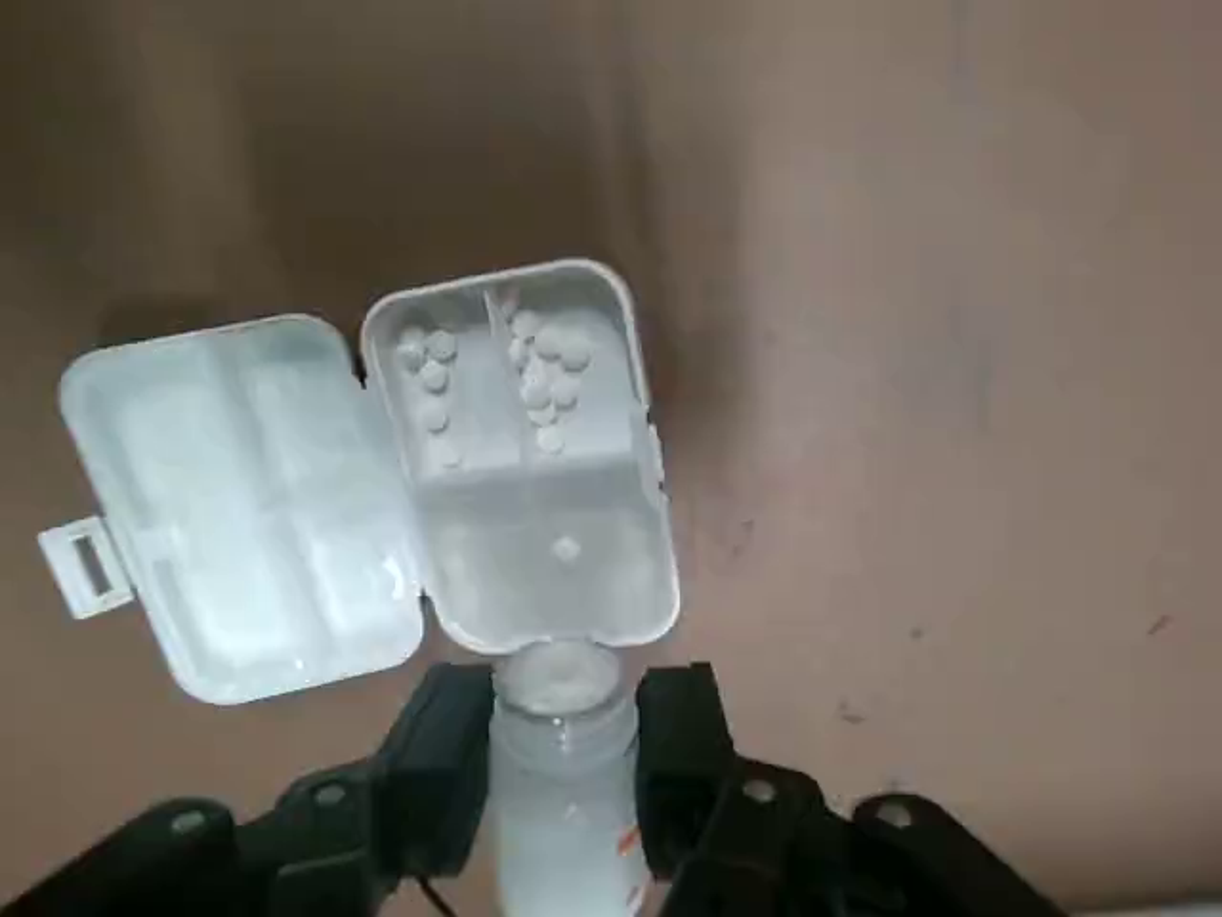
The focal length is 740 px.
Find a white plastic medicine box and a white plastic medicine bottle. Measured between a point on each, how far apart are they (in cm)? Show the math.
White plastic medicine box: pixel (287, 501), depth ≈ 21.4 cm
White plastic medicine bottle: pixel (569, 858), depth ≈ 12.4 cm
Offset across the image ≈ 10.4 cm
Depth offset = 21.4 - 12.4 = 9.0 cm
Straight-line distance = √(offset across the image² + depth offset²) = √(10.4² + 9.0²) = 13.8 cm
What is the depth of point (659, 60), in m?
0.187
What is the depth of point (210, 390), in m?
0.199
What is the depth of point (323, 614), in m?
0.226
